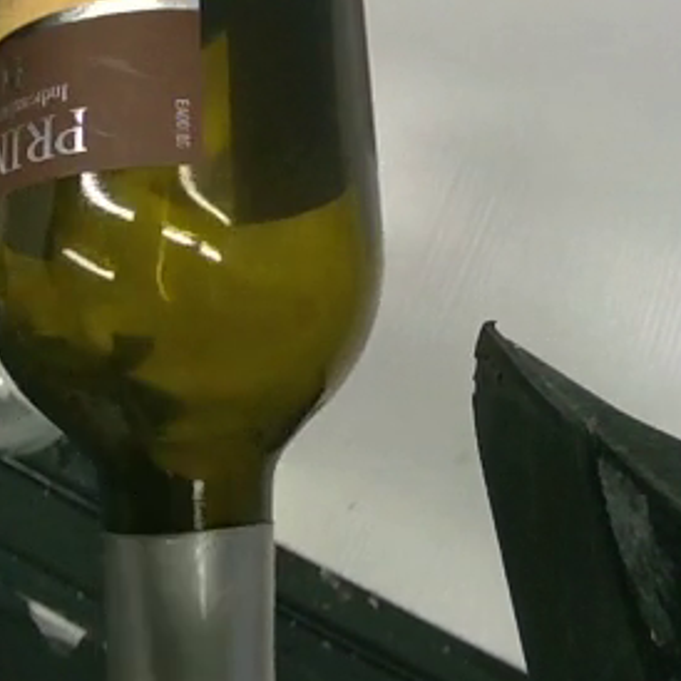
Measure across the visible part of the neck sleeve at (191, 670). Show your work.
Physical span ≈ 2.6 cm
Opposite edges: (107, 672), (274, 669)
Apparent span = √((274 - 107)² + (672 - 669)²) = 167 px
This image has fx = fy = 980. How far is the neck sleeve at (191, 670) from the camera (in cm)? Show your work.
Distance from the camera = focal length · physical span / apparent span = 980 · 2.6 / 167 = 15.3 cm
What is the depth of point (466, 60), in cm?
55.5
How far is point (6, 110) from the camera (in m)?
0.162
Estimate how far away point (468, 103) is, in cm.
55.2
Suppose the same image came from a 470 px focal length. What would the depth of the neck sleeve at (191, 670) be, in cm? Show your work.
Distance from the camera = focal length · physical span / apparent span = 470 · 2.6 / 167 = 7.3 cm
